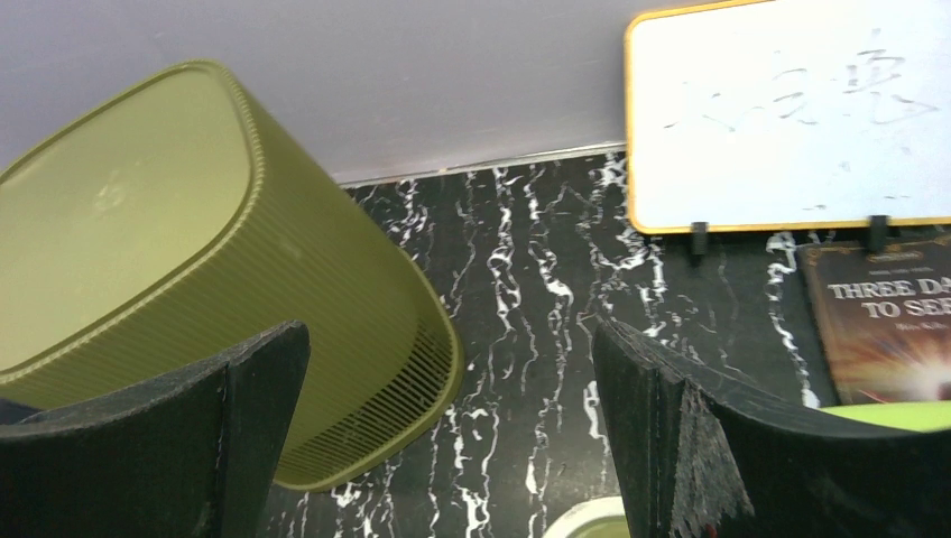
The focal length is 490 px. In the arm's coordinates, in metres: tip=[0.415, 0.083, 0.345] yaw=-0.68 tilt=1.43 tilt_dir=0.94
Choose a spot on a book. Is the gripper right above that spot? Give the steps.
Book: pixel (886, 336)
Going straight down, the gripper lands at: (570, 480)
Gap right in the image ≈ 0.274 m
Gap up in the image ≈ 0.094 m
Image right, in the arm's axes = (cos(yaw), sin(yaw)) = (cos(-0.68), sin(-0.68)) = (0.778, -0.629)
Image up, in the arm's axes = (-sin(yaw), cos(yaw)) = (0.629, 0.778)
Move = gap right · image right + gap up · image up = 0.274 · (0.778, -0.629) + 0.094 · (0.629, 0.778) = (0.272, -0.099) m
Goal = tip + move = (0.415, 0.083) + (0.272, -0.099) = (0.687, -0.016) m
Length of the move = √(0.272² + (-0.099)²) = 0.289 m
Lined up (within 0.02 m)? 0.289 ≥ 0.02, so no
